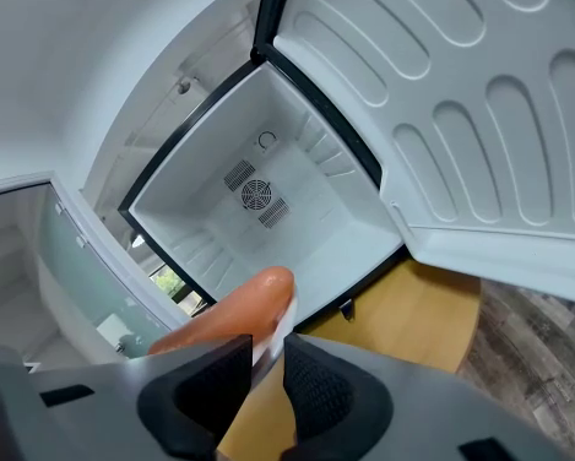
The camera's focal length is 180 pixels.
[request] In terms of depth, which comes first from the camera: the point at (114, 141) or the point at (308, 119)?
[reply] The point at (308, 119).
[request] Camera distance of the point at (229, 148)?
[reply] 450 millimetres.
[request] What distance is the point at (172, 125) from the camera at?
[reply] 2688 millimetres.
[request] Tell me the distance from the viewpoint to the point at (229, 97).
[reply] 269 millimetres.
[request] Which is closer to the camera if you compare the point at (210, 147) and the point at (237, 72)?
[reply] The point at (237, 72).
